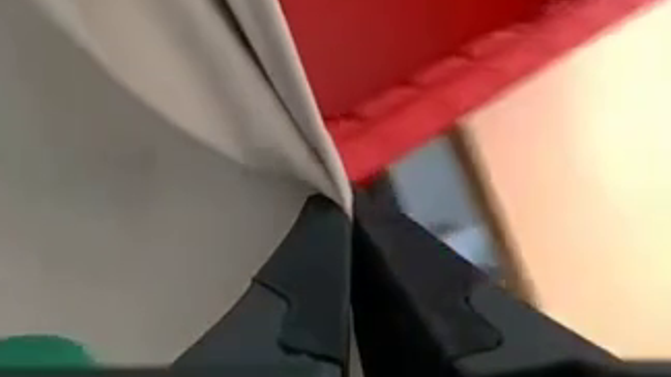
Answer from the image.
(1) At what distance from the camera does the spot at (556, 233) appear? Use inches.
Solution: 23.4in.
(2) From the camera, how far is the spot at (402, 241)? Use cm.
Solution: 8.9cm.
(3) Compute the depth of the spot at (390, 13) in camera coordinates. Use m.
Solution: 0.519m.
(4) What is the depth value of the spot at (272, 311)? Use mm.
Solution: 68mm.
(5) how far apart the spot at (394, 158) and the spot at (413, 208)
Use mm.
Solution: 270mm.
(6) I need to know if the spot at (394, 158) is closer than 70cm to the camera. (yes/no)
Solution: Yes.
